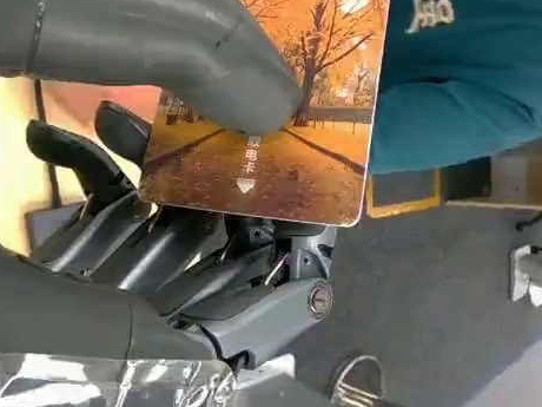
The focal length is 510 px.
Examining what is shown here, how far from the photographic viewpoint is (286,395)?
149.3 cm

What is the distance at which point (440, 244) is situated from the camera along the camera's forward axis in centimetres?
231.5

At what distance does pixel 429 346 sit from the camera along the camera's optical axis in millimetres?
2302

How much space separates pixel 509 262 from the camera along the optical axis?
293.6 cm

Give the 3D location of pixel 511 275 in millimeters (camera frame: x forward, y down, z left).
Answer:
(2956, 422, -1419)

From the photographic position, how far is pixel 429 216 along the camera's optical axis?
223.0cm

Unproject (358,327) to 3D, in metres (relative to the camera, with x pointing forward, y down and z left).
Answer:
(1.906, 0.460, -0.329)

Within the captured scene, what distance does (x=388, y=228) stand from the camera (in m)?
2.001

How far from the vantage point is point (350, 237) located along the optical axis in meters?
1.832

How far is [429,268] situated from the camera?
88.85 inches

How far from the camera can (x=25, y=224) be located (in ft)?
1.393
